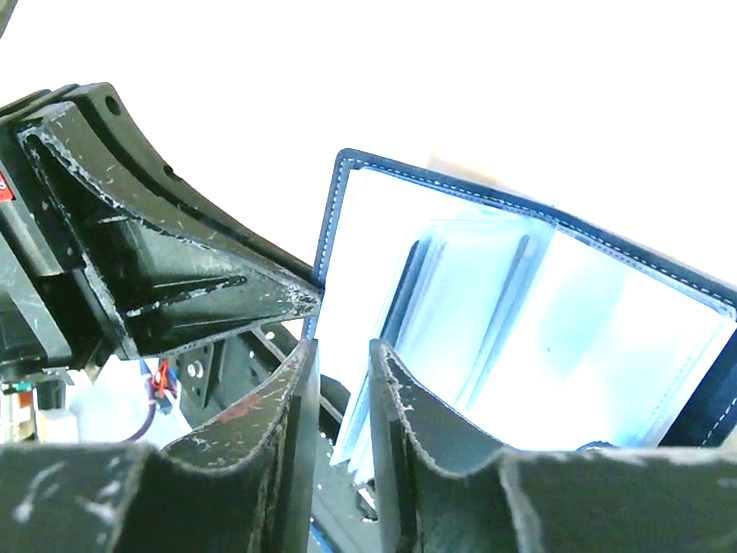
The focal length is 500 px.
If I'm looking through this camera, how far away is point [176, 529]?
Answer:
Around 3.4 cm
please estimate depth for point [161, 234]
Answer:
Around 17.7 cm
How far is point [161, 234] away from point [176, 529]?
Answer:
Around 15.9 cm
